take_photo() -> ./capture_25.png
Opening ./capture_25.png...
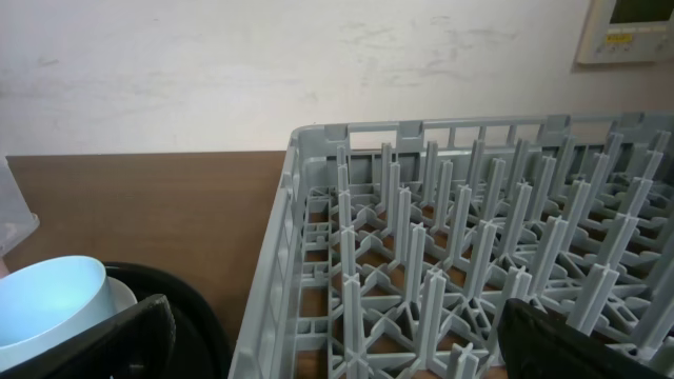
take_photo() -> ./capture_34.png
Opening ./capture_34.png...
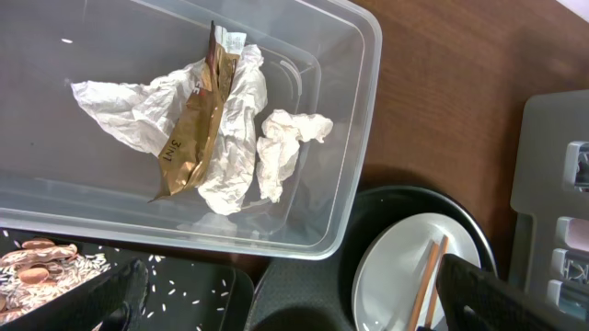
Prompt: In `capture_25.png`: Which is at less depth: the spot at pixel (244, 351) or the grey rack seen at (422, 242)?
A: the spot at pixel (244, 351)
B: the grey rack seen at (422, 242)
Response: A: the spot at pixel (244, 351)

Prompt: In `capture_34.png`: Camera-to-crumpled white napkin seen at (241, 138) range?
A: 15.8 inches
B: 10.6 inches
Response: B: 10.6 inches

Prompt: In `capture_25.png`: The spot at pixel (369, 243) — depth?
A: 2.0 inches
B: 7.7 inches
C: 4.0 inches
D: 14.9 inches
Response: D: 14.9 inches

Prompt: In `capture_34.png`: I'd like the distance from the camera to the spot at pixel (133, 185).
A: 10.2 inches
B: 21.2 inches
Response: A: 10.2 inches

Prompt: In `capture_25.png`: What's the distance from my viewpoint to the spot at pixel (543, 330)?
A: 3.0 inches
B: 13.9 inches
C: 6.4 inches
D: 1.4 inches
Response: A: 3.0 inches

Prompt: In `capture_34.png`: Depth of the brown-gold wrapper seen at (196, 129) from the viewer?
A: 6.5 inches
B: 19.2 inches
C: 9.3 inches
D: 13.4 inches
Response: C: 9.3 inches

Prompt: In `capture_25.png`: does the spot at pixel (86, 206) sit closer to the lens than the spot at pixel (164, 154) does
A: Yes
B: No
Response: A: Yes

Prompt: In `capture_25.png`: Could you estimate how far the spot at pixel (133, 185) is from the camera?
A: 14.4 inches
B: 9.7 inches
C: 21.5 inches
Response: C: 21.5 inches

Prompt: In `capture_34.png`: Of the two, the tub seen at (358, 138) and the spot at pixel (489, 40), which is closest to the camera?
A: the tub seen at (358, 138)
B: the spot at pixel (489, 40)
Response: A: the tub seen at (358, 138)

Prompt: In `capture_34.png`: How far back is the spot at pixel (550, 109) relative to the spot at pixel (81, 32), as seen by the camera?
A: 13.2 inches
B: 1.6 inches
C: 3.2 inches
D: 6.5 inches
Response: D: 6.5 inches

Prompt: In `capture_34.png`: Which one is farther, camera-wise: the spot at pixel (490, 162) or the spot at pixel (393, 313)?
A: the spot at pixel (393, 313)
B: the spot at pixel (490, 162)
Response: B: the spot at pixel (490, 162)

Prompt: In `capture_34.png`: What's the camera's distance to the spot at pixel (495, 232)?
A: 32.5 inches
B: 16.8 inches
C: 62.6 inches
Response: B: 16.8 inches

